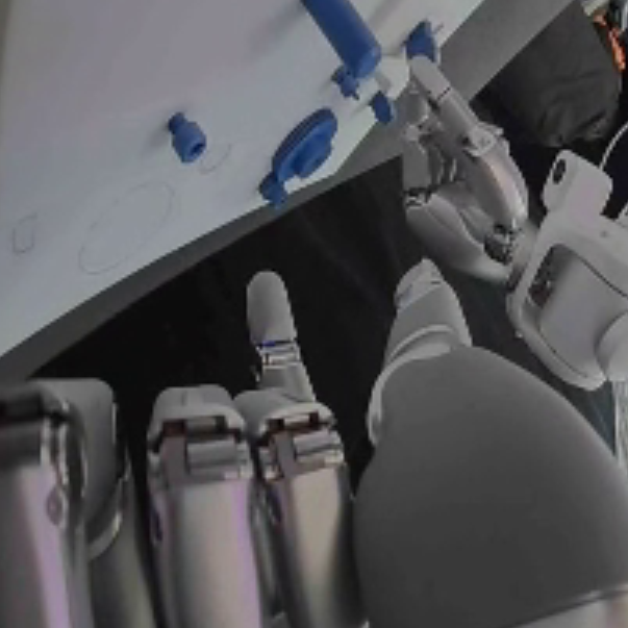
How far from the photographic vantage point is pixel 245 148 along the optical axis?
270 millimetres

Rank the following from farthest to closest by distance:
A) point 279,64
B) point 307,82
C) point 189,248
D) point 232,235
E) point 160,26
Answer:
point 232,235 → point 189,248 → point 307,82 → point 279,64 → point 160,26

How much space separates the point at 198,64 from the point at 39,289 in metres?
0.128

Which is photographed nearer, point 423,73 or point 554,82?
point 423,73

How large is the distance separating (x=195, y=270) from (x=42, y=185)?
280 millimetres

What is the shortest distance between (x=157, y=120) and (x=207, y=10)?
43mm

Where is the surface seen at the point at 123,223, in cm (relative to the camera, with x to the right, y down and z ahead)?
(-10.8, -4.1, 22.5)

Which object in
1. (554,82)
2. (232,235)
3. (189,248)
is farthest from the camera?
(554,82)

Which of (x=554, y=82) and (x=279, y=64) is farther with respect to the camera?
(x=554, y=82)

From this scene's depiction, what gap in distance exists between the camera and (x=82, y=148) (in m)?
0.134

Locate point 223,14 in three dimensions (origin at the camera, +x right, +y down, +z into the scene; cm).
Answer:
(-3.5, -8.5, 13.6)

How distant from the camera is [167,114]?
0.159 metres

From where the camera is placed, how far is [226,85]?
0.584 ft

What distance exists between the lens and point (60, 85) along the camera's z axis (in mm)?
106

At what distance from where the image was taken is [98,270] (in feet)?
0.785

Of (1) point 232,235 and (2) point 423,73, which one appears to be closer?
(2) point 423,73

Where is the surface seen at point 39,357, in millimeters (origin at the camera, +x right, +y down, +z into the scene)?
(-194, 22, 264)

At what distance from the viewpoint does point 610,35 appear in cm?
124.5

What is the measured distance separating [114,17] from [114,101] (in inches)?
1.19

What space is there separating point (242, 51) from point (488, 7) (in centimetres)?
34.9

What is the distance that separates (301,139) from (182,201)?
0.096 m

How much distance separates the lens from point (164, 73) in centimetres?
13.8

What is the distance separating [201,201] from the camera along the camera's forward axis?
0.285m
